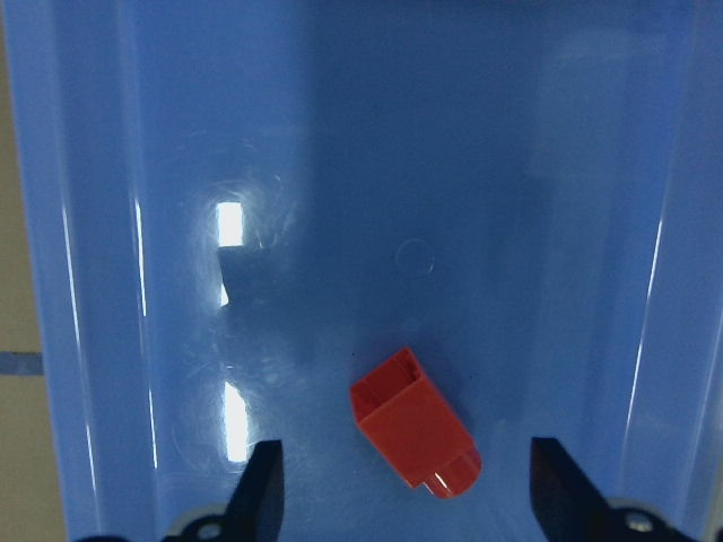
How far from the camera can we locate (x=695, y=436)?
229mm

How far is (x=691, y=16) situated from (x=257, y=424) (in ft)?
0.784

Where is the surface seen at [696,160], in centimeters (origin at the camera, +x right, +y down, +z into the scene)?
(13.4, -4.5, 21.0)

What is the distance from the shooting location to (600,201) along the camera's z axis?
21.7 centimetres

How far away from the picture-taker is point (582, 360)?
23.3cm

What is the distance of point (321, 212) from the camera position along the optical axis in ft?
0.667

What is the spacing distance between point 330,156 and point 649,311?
0.506 ft

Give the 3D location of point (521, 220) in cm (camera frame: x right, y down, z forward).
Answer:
(6.4, -2.1, 21.4)

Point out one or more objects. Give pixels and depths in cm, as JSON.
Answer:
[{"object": "red block", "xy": [411, 425], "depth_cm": 19.7}]

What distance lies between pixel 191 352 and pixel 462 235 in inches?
4.68

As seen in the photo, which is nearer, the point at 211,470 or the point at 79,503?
the point at 79,503

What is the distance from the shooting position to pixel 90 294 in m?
0.182

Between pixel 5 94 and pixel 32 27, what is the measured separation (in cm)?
3.3

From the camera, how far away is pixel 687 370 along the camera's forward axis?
223 millimetres

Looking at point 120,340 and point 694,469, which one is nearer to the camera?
point 120,340

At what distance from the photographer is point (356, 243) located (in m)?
0.208

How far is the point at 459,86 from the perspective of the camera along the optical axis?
0.651 feet
